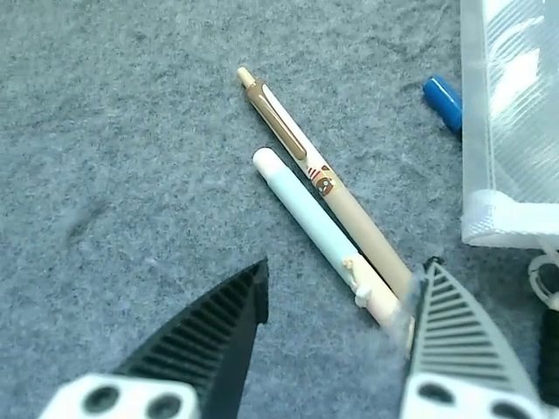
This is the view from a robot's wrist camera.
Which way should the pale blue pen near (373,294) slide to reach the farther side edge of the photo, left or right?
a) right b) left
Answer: b)
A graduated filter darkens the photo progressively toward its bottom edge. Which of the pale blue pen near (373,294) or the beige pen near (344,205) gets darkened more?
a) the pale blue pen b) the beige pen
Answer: a)
